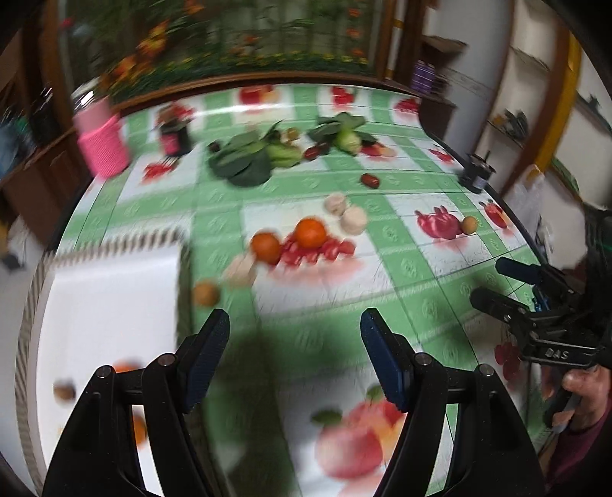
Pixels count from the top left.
In this image, is the spot at pixel 291,136 over 800 mm away from the camera? Format: JSON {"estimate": false}
Which object has the greater depth, the spot at pixel 97,246 or the spot at pixel 319,406? Format: JSON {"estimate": "spot at pixel 97,246"}
The spot at pixel 178,123 or the spot at pixel 475,299, which one's closer? Format: JSON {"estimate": "spot at pixel 475,299"}
